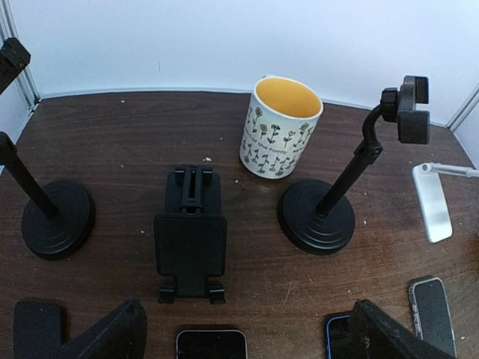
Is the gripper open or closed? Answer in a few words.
It is open.
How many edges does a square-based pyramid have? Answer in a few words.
Eight edges
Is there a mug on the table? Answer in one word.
Yes
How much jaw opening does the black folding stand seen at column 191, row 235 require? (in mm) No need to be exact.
69
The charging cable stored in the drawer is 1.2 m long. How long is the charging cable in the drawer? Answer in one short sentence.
The charging cable is 1.2 m long.
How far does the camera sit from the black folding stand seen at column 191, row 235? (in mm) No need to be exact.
228
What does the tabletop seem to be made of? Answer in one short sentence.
The tabletop seems to be made of dark wood.
